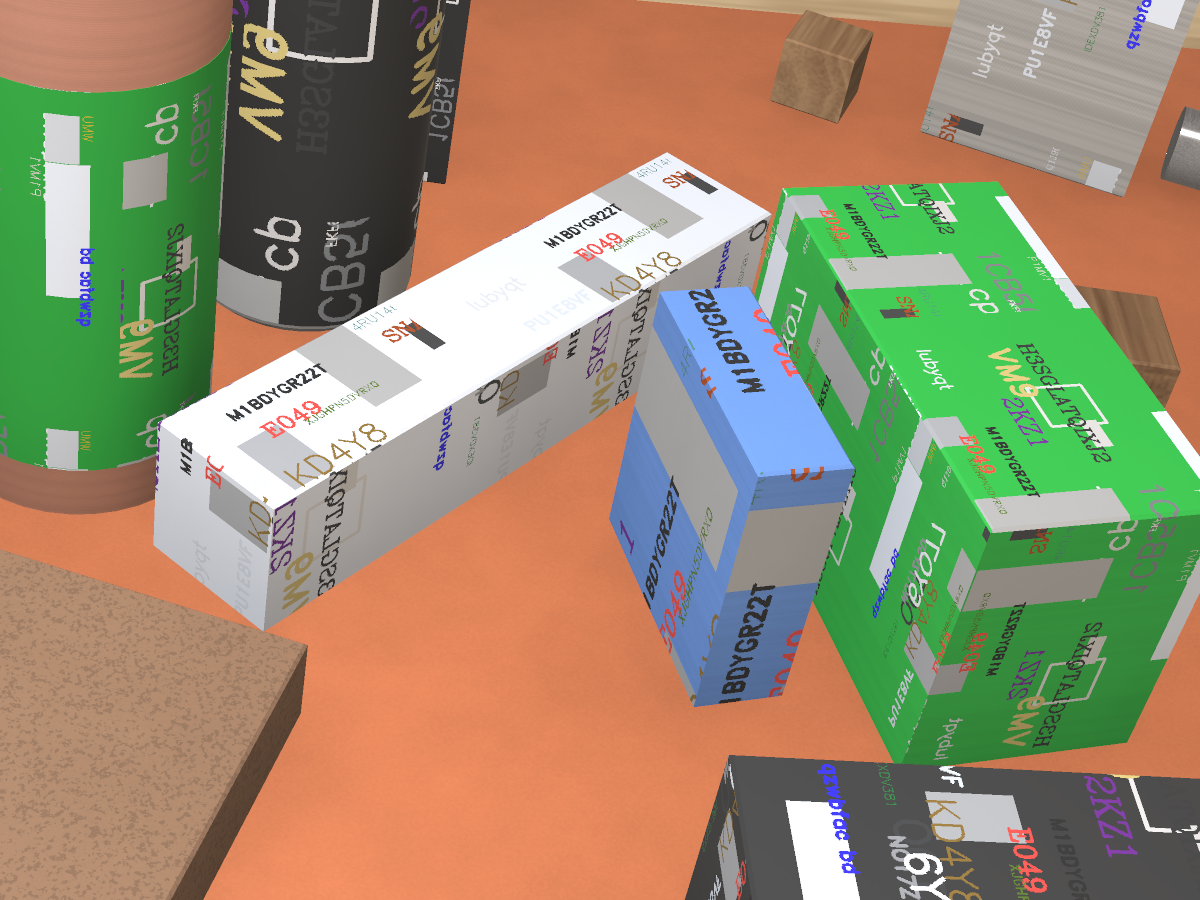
Of the block seen at (821, 66) and the box seen at (981, 475), the camera is farther from the block.
The distance between the lens and the spot at pixel (1008, 146) is 74.0 cm.
Of the spot at pixel (936, 16) and the spot at pixel (61, 284), the lower depth value goes to the spot at pixel (61, 284).
The range from the camera to the spot at pixel (148, 569) is 52.3 cm.
